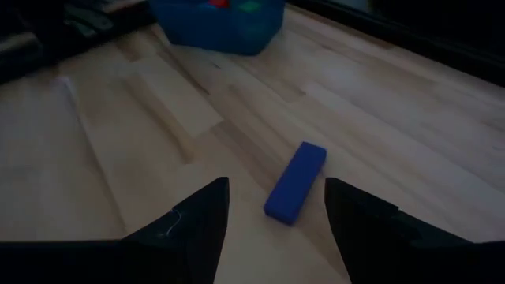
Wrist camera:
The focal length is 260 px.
What's the minimum gripper opening that fits around the blue bar at (296, 181)? Answer in inches. Leave out the unit. -> 1.0
